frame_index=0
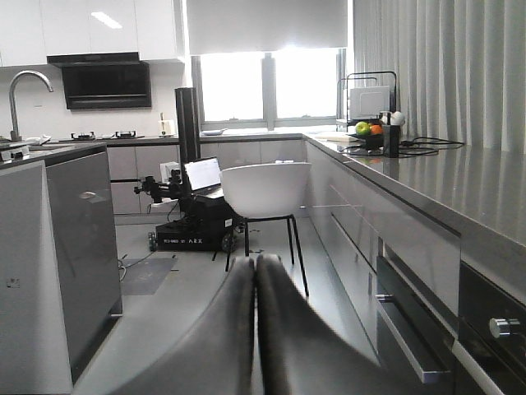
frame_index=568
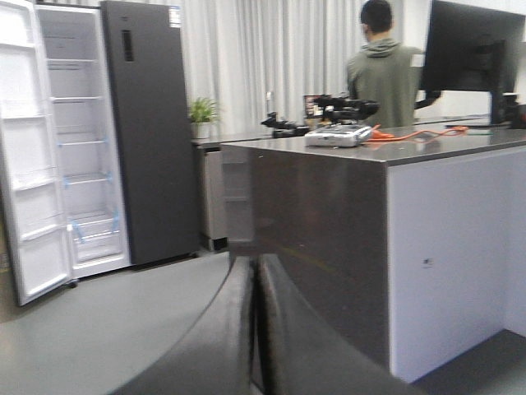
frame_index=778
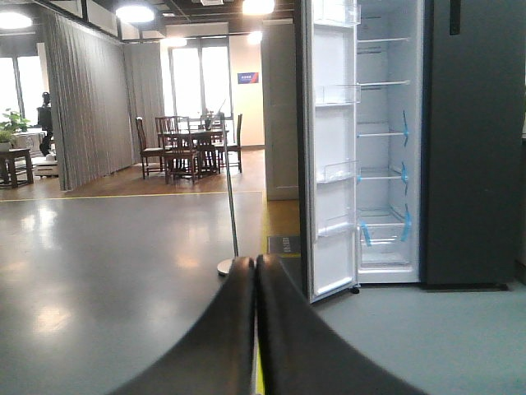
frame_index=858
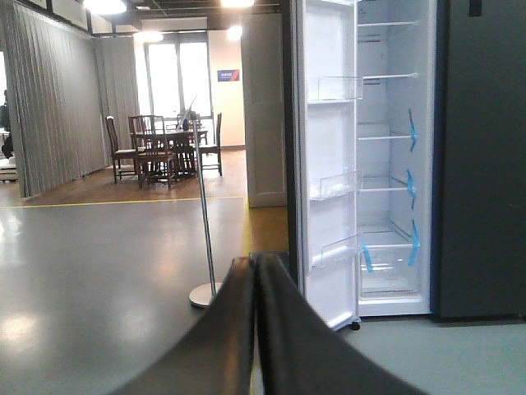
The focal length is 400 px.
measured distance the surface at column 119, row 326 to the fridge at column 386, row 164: 1.7 m
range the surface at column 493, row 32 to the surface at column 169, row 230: 2.9 m
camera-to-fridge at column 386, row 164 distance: 2.3 m
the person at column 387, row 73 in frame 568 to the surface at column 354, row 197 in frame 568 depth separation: 1.2 m
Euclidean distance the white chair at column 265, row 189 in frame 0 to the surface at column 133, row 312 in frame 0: 1.0 m
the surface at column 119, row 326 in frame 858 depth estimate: 2.0 m
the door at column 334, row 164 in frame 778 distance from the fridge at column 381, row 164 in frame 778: 0.8 m
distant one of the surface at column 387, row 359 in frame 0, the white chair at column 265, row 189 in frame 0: The white chair at column 265, row 189 in frame 0
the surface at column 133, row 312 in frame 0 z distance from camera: 2.2 m
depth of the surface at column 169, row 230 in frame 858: 3.8 m
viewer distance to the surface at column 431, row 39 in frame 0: 2.2 m
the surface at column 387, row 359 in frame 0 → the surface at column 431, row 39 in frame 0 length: 1.7 m
